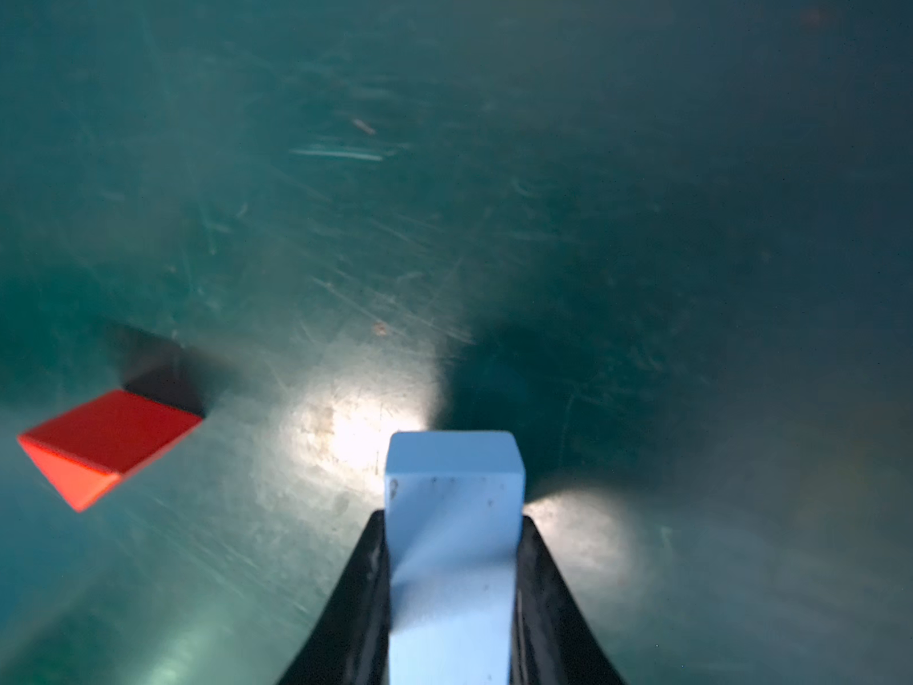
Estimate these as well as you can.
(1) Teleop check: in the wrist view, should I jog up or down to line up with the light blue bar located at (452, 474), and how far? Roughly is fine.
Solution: Nudge it 3 cm up.
